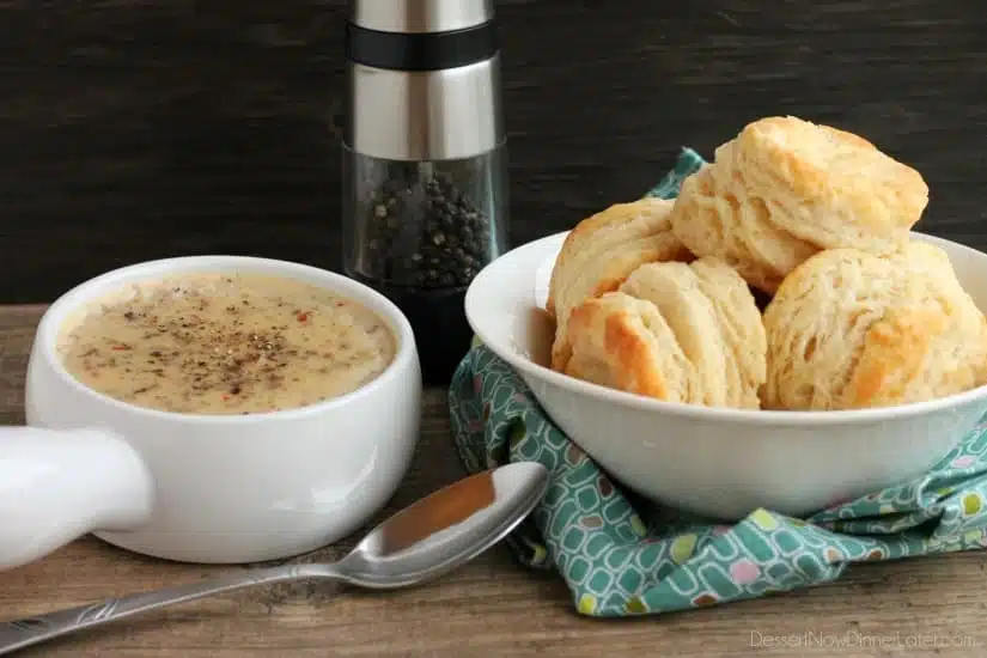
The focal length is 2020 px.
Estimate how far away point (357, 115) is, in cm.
67.7
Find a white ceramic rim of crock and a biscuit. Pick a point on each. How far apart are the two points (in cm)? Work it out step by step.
White ceramic rim of crock: at (220, 266), depth ≈ 65.1 cm
Biscuit: at (796, 200), depth ≈ 57.7 cm
Difference in the image plane ≈ 17.5 cm
Depth difference = 65.1 − 57.7 = 7.4 cm
Straight-line distance = √(difference in the image plane² + depth difference²) = √(17.5² + 7.4²) = 19.0 cm
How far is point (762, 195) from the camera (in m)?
0.582
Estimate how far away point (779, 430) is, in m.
0.551
